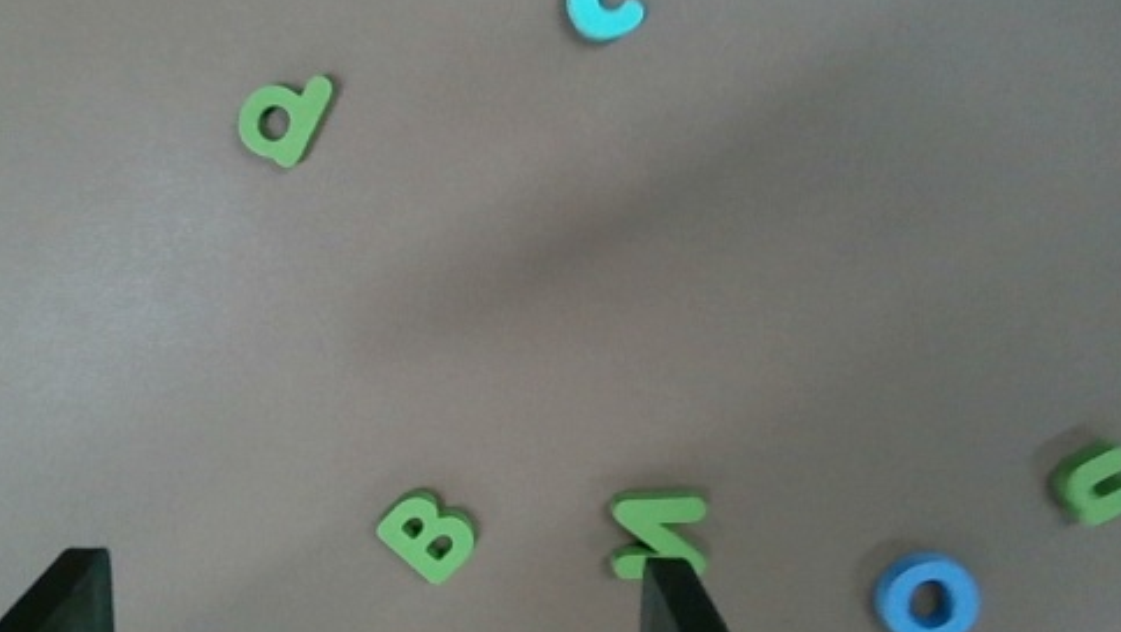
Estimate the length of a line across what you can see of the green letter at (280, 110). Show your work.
True size ≈ 2.5 cm
Endpoints: (251, 96), (317, 129)
Apparent size = √((317 - 251)² + (129 - 96)²) = 74 px
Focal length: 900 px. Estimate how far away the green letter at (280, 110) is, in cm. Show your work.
Depth = focal length · true size / apparent size = 900 · 2.5 / 74 = 30.4 cm
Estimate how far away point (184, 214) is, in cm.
30.9
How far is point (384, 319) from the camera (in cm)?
31.4
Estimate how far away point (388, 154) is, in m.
0.307
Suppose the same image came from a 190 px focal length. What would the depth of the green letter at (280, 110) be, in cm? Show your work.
Depth = focal length · true size / apparent size = 190 · 2.5 / 74 = 6.4 cm
